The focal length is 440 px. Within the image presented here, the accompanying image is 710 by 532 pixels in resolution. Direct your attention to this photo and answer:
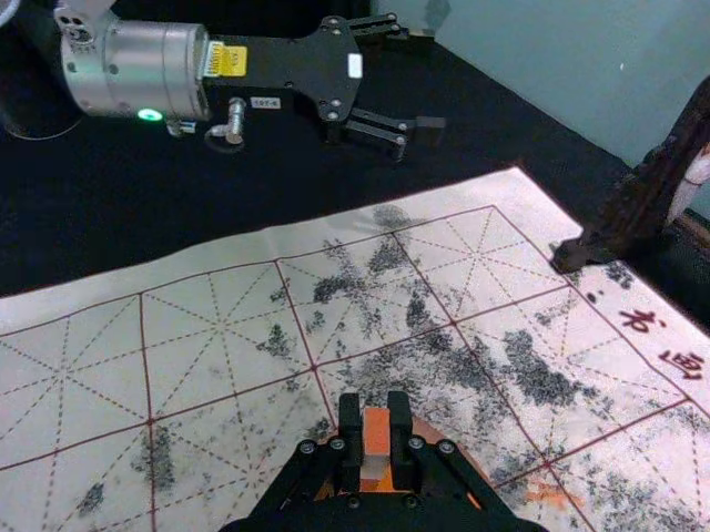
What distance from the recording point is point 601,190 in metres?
0.392

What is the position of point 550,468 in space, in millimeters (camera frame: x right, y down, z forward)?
(104, 106, 227)

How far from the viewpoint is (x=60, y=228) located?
0.359 metres

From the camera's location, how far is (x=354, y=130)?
0.833 ft

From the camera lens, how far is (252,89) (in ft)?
0.852

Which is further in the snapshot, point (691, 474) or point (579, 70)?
point (579, 70)

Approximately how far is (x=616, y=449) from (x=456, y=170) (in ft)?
0.885

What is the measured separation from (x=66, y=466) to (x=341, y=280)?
196 mm

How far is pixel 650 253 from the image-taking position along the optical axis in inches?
13.18

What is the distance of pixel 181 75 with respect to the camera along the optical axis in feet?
0.824

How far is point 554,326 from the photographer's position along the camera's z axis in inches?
11.44

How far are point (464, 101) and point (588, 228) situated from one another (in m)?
0.276

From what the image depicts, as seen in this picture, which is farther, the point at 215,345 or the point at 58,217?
the point at 58,217

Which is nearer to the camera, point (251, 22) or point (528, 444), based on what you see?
point (528, 444)

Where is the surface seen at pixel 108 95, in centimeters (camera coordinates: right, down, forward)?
(-14.3, -10.0, 25.4)

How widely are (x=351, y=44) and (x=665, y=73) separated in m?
0.287

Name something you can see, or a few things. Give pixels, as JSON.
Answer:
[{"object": "block", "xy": [375, 431]}]

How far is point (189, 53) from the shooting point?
0.249 metres
